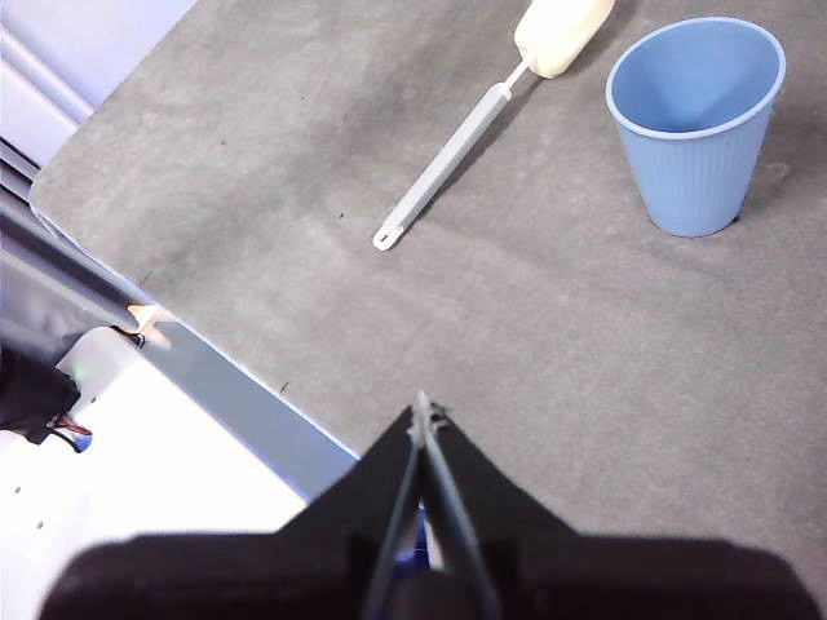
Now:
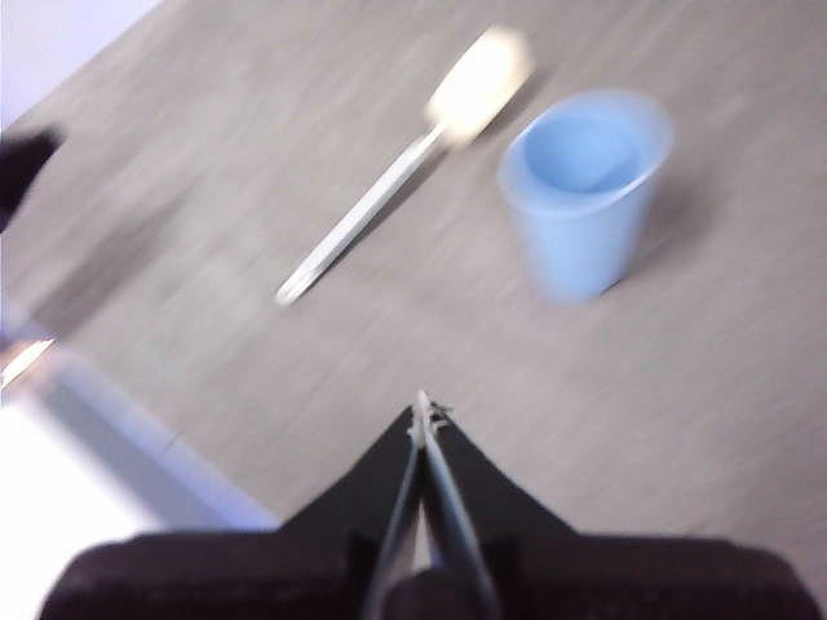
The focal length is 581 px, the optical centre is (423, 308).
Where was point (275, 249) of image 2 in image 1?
[364, 202]
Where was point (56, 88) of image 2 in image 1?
[139, 59]
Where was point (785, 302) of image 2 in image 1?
out of view
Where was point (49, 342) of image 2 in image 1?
[159, 304]
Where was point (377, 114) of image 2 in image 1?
[458, 54]
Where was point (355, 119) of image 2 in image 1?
[436, 62]
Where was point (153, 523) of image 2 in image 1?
[269, 469]
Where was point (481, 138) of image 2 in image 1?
[571, 70]
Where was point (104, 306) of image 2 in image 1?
[205, 267]
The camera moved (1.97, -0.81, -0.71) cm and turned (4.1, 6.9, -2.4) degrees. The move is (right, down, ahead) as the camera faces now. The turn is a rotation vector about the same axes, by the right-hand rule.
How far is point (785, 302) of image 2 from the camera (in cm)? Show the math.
In image 1: out of view, so can't triangulate
Depth by eye ≈ 37.5 cm
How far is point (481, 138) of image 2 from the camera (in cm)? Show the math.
In image 1: (571, 70)
Lens distortion: small
Without the rotation = (571, 70) rotated by (-4.1, -6.9, 2.4) degrees = (504, 127)
Shift in x = 504 - 481 = 23 px
Pixels from centre = 504 - 423 = 81 px
Depth = (focal length * move right - pixels from centre * move ahead) / shift = (581 * 1.97 - 81 * (-0.71)) / 23 = (1144.57 - (-57.51)) / 23 = 1202.08 / 23 = 52.3 cm
